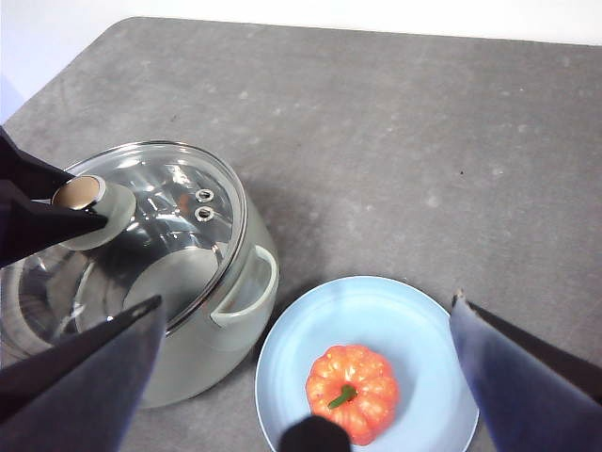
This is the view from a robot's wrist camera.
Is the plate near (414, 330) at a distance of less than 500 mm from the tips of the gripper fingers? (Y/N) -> Y
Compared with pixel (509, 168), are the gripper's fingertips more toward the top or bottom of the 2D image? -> bottom
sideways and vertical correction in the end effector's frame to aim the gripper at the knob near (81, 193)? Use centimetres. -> left 18.0 cm / down 2.7 cm
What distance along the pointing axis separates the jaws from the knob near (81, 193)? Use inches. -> 8.3 in
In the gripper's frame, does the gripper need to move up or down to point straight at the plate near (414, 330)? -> down
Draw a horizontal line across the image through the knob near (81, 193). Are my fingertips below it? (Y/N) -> Y
